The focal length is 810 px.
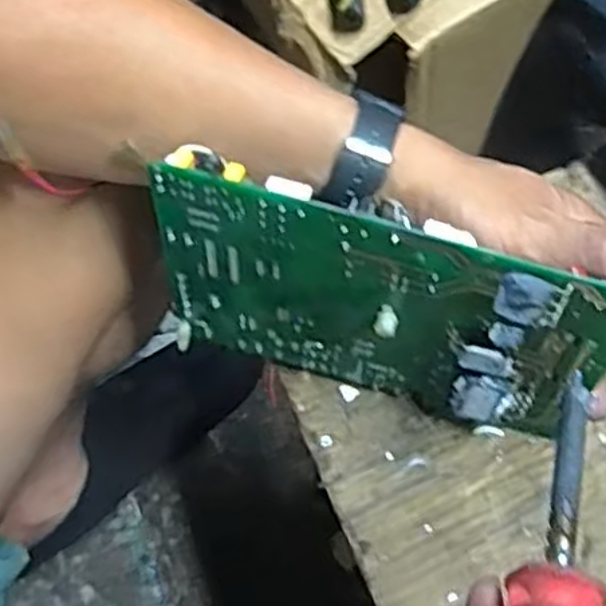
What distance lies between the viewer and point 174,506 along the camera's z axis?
30.52 inches

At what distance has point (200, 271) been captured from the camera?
1.299 ft

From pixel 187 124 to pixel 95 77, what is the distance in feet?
0.13

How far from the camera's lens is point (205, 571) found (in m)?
0.77

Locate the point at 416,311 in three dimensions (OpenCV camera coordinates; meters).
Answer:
(0.051, 0.003, 0.370)

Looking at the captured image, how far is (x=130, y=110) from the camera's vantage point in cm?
34.5

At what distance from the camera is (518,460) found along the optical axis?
1.427 feet

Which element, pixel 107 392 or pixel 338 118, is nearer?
pixel 338 118

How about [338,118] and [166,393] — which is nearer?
[338,118]

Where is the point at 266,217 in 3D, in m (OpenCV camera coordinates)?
(-0.015, -0.036, 0.340)

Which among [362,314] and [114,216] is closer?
[362,314]

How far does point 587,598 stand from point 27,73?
27.3 cm

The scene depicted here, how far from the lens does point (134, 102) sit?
0.34 m

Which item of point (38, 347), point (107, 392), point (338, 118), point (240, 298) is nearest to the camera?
point (338, 118)

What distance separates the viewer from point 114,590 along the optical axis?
2.512 feet

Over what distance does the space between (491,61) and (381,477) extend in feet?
0.87

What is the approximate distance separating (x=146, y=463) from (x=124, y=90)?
491mm

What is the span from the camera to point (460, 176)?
36.4cm

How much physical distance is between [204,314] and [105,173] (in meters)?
0.10

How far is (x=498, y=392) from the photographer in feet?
1.28

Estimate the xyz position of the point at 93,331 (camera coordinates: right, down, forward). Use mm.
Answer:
(-110, 12, 473)

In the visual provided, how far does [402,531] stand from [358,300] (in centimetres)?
12.9

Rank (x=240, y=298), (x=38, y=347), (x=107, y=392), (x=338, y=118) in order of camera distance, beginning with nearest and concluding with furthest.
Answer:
(x=338, y=118)
(x=240, y=298)
(x=38, y=347)
(x=107, y=392)
